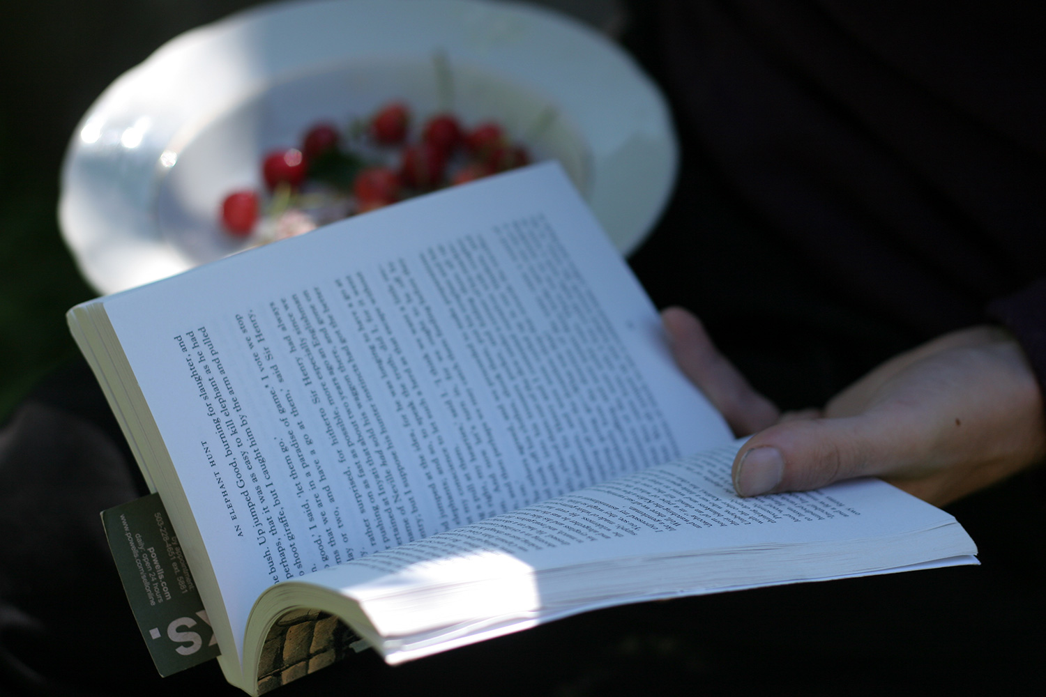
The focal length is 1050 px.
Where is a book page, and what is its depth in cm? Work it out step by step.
Pixel: (641, 550)
Edges: (312, 582), (945, 514)
Apparent span = √((945 − 312)² + (582 − 514)²) = 637 px
Physical span ≈ 16.9 cm
Depth = focal length × physical span / apparent span = 1050 × 16.9 / 637 = 27.9 cm
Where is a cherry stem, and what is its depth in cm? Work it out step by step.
Pixel: (443, 81)
Edges: (439, 48), (447, 111)
Apparent span = √((447 − 439)² + (111 − 48)²) = 64 px
Physical span ≈ 3.4 cm
Depth = focal length × physical span / apparent span = 1050 × 3.4 / 64 = 55.8 cm
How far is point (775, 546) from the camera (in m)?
0.280
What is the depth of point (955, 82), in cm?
38.1
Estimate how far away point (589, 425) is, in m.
0.348
